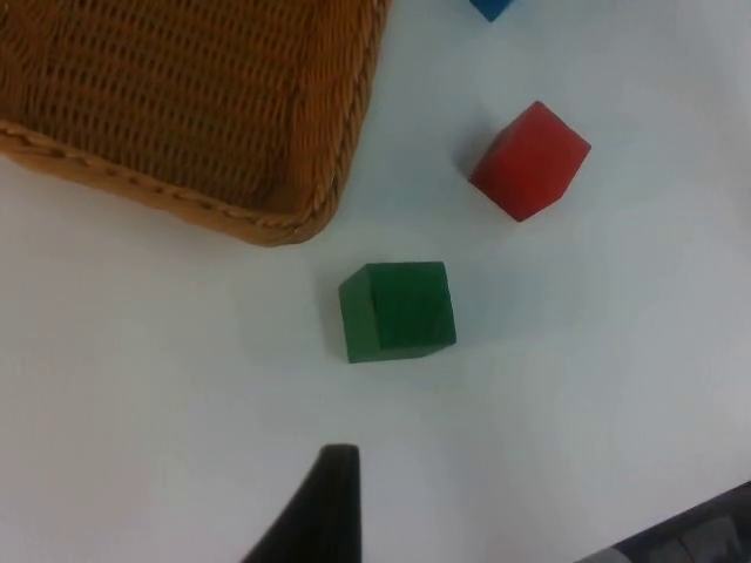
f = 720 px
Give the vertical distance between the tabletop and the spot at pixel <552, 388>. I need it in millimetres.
0
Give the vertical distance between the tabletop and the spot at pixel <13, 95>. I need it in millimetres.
20
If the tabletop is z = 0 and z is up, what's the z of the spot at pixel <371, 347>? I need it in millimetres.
35
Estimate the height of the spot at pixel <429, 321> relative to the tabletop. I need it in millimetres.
48
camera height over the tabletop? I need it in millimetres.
393
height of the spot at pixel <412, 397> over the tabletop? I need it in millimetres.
0
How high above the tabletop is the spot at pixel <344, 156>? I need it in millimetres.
66
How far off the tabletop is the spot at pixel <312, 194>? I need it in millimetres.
62
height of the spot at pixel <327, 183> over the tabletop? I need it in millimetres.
68
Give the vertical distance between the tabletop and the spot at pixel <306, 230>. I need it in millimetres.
67
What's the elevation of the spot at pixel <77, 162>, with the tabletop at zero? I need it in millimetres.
62
